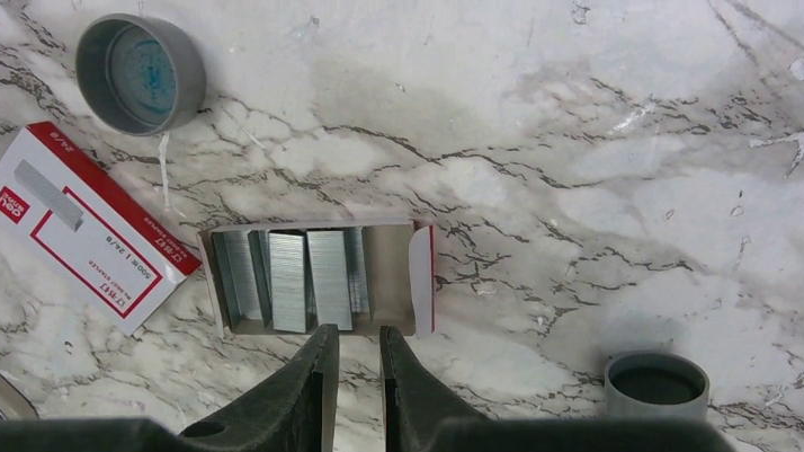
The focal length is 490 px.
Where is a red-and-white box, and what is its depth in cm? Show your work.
Location: (52, 197)
Opposite edges: (4, 155), (162, 301)
Apparent size = sqrt((162 - 4)^2 + (301 - 155)^2) = 215 px
Real size: about 6.8 cm
Distance from the camera = focal length * real size / apparent size = 490 * 6.8 / 215 = 15.5 cm
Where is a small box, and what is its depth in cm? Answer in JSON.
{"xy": [398, 303], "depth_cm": 16.6}
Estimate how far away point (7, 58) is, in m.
0.15
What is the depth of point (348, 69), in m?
0.14
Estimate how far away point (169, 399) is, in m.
0.21
